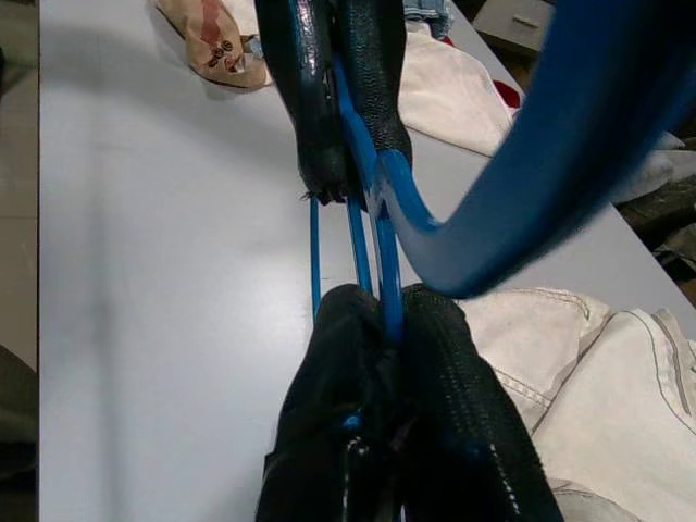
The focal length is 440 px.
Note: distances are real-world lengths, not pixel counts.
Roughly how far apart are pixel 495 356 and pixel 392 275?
24.3 centimetres

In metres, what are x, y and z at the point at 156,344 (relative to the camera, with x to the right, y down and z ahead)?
(-0.107, 0.049, 0.252)

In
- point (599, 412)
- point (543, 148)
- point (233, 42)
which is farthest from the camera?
point (233, 42)

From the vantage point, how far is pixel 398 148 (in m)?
0.100

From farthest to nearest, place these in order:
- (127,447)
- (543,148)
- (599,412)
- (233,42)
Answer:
(233,42), (599,412), (127,447), (543,148)

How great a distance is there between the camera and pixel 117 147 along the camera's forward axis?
32.8cm

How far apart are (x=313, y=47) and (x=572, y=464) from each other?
0.897 feet

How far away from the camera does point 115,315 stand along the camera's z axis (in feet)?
0.830

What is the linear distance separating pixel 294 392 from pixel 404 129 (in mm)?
65

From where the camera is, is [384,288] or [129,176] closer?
[384,288]

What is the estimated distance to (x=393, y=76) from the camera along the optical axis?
104 mm

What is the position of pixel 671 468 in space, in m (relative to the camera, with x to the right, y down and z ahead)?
(0.225, 0.143, 0.299)

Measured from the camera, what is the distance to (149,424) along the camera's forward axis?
0.228 metres

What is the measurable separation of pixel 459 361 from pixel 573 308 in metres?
0.303

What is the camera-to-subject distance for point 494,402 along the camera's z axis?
2.38 inches

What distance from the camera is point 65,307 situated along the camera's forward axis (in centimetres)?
24.6

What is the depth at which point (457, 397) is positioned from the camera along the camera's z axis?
6.1 cm

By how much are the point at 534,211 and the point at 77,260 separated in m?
0.285

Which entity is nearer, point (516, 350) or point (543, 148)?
point (543, 148)

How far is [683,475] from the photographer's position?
30.1cm

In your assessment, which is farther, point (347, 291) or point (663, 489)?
point (663, 489)

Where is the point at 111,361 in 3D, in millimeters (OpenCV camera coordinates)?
(-125, 55, 238)
